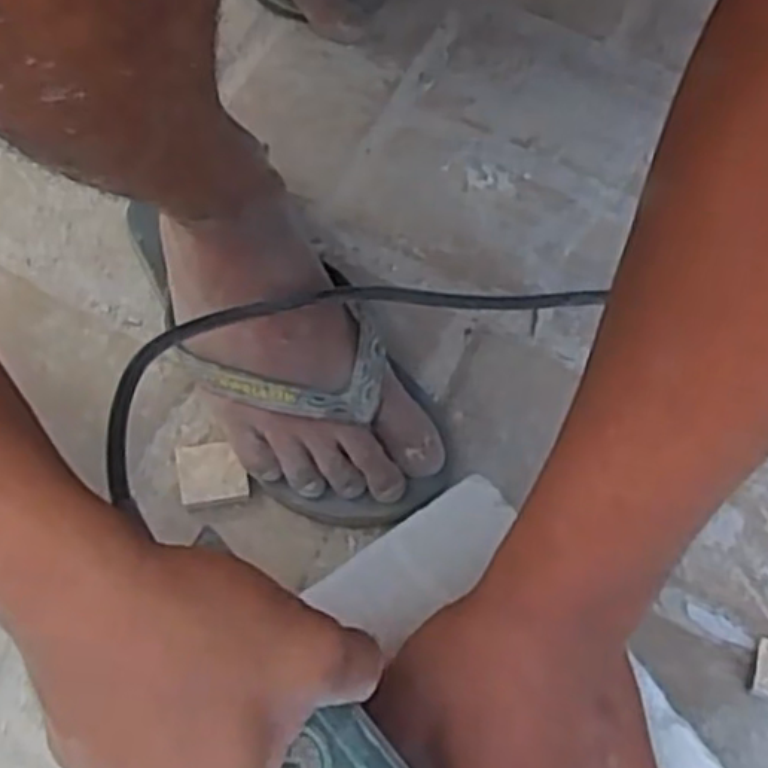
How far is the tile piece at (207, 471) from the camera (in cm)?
49.6
